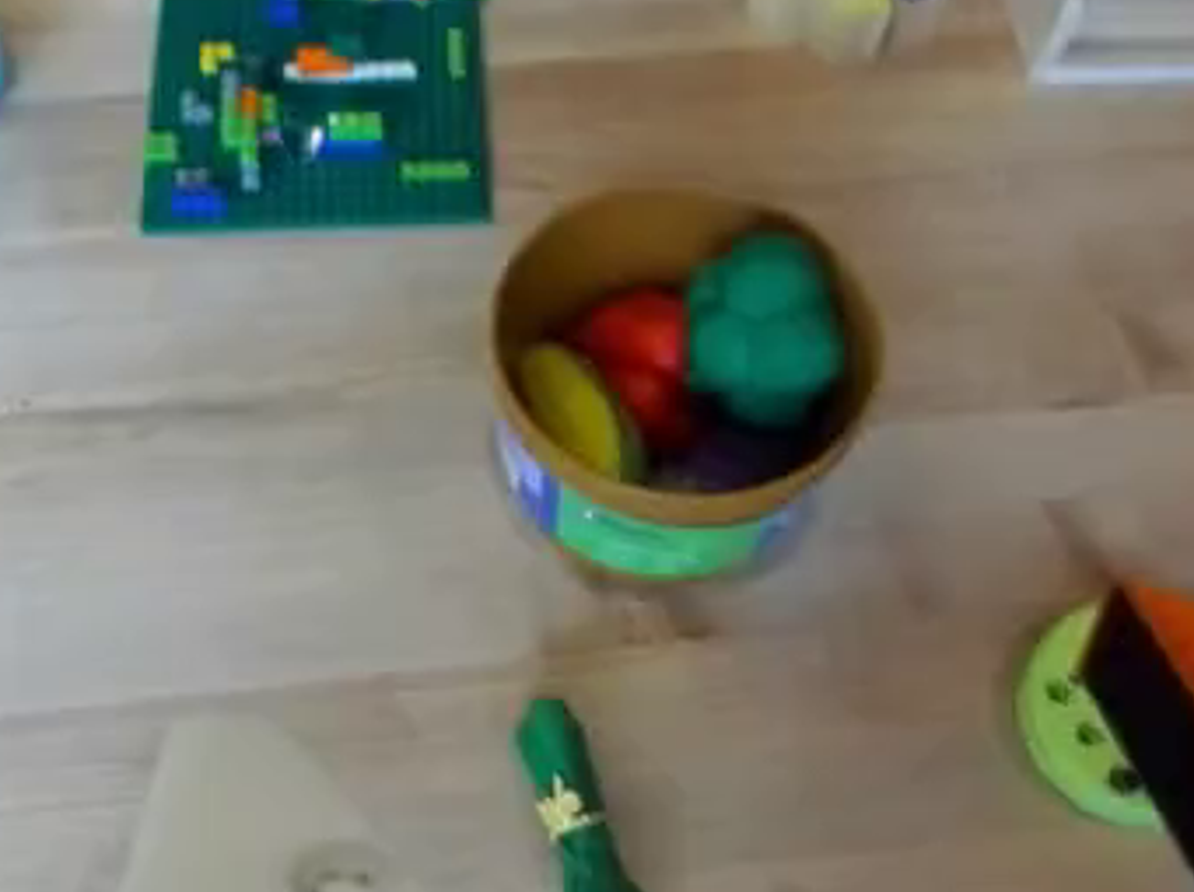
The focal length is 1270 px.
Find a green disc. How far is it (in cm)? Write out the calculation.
Location: (1073, 746)
Edges: (1046, 628), (1102, 819)
Apparent span = √((1102 - 1046)² + (819 - 628)²) = 199 px
Real span ≈ 7.5 cm
Distance = focal length × real span / apparent span = 1270 × 7.5 / 199 = 47.9 cm
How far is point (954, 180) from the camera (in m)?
0.623
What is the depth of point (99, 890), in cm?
46.9
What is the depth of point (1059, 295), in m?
0.593
